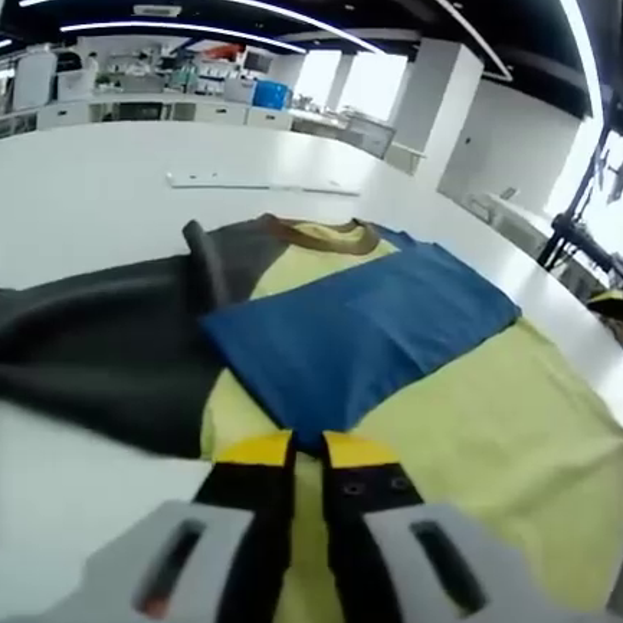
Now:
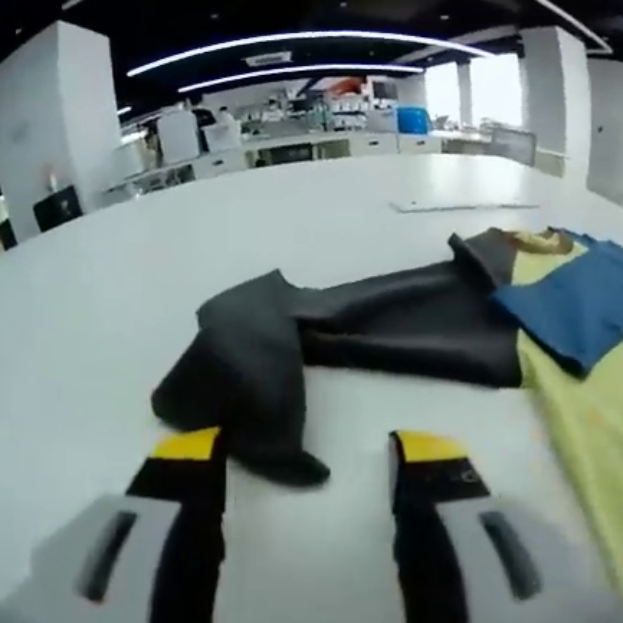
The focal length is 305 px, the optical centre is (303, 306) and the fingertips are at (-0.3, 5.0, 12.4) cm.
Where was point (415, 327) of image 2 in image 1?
[91, 355]
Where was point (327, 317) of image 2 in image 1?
out of view
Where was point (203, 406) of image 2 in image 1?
out of view
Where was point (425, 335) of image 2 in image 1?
[98, 369]
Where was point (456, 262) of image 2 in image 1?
[189, 259]
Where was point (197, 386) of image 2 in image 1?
out of view
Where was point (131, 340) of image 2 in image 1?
out of view
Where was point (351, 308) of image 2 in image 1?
[21, 323]
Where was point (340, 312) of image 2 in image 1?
[7, 329]
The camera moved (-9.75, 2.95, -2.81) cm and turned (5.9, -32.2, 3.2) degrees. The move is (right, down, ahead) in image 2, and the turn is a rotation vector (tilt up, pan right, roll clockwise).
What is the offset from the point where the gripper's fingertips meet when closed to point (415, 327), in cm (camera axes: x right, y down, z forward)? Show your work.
In image 1: (91, 355)
Lens distortion: too large to triangulate
Depth by eye ≈ 18.2 cm
Right of the camera ≈ 7.0 cm
Down from the camera ≈ 1.3 cm
Offset = (right, down, depth) − fingertips = (7.0, 1.3, 18.2) − (-0.3, 5.0, 12.4) = (7.3, -3.7, 5.8) cm
Would the fingertips close on that exact spot? no
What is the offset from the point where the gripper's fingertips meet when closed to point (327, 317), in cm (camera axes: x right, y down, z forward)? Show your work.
In image 1: out of view, so can't triangulate
Depth by eye ≈ 18.3 cm
Right of the camera = (x − centre x) × depth / focal length = (327 − 303) × 18.3 / 305 = 1.4 cm
Down from the camera = (y − centre y) × depth / focal length = (317 − 306) × 18.3 / 305 = 0.7 cm
Offset = (right, down, depth) − fingertips = (1.4, 0.7, 18.3) − (-0.3, 5.0, 12.4) = (1.7, -4.3, 5.9) cm
Would the fingertips close on that exact spot? no
